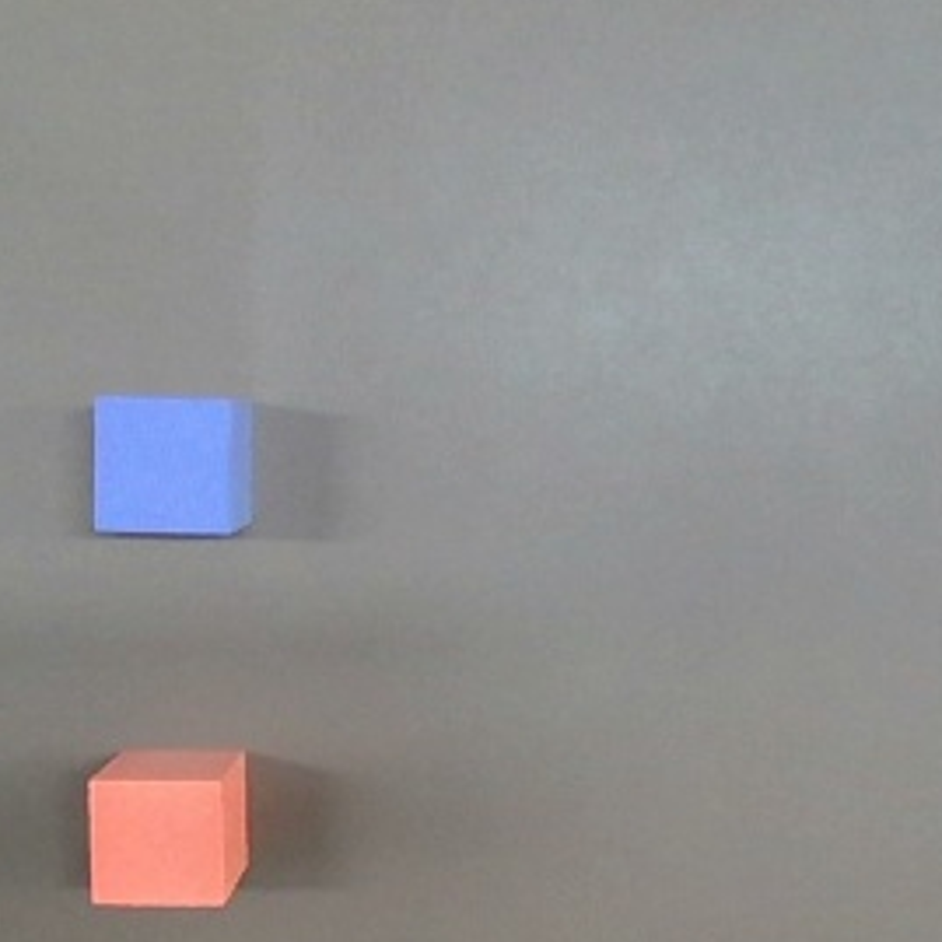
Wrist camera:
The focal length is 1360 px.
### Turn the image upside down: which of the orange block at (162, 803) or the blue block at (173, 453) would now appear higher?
The orange block.

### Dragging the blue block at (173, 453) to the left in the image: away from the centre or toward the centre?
Away from the centre.

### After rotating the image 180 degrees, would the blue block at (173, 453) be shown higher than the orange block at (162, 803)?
No.

